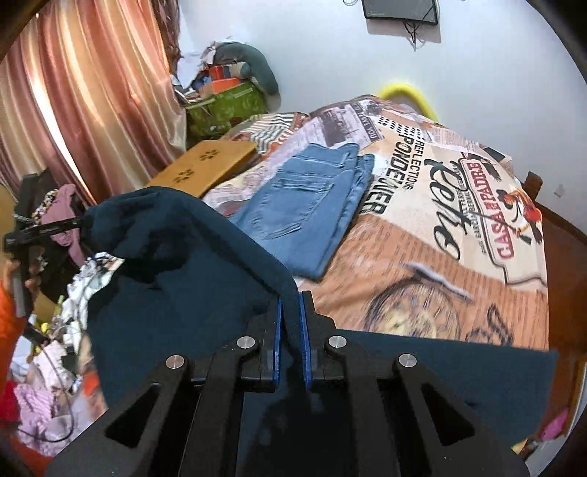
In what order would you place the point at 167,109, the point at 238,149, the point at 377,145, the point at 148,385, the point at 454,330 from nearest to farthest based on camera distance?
the point at 148,385 < the point at 454,330 < the point at 377,145 < the point at 238,149 < the point at 167,109

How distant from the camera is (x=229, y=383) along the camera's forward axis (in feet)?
0.188

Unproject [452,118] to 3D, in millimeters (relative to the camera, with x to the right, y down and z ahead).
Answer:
(972, -732, 915)

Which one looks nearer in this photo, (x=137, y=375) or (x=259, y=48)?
(x=137, y=375)

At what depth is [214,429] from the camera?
4.0 centimetres

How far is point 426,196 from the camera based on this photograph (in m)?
0.357

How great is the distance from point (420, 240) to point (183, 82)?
74.98 inches

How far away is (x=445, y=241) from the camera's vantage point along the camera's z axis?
0.292 metres

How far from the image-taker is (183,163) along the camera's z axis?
0.794m

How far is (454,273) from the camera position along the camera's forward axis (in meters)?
0.257

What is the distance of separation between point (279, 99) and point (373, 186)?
1.503m

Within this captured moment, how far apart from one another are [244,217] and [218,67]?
4.938ft

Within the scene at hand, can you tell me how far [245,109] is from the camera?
1.399 m

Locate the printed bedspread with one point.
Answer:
(459, 235)

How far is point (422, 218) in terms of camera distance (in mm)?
316

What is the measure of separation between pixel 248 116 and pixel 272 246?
148.5 centimetres

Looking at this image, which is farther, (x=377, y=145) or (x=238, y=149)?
(x=238, y=149)

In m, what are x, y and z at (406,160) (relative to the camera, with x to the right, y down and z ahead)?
(0.276, -0.192, 0.450)
